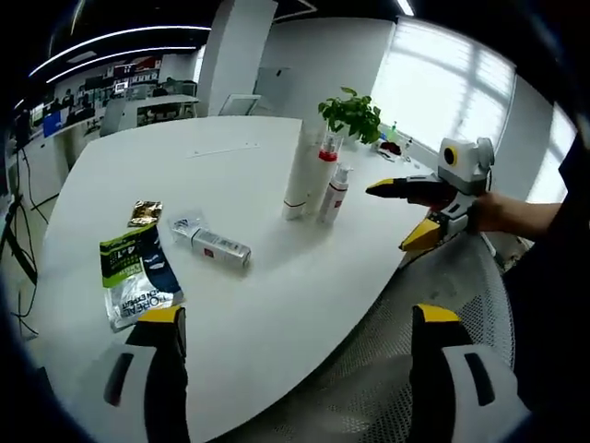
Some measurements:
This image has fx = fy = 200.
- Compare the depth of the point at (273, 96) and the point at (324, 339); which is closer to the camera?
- The point at (324, 339).
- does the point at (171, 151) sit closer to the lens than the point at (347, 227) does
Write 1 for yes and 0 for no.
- 0
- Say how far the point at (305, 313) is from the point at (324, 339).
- 42 mm.
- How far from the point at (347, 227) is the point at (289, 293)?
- 208 mm.
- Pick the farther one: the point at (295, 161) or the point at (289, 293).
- The point at (295, 161).
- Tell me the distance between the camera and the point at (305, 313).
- 231 mm.
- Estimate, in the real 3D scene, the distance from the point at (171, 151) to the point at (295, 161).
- 470 mm.
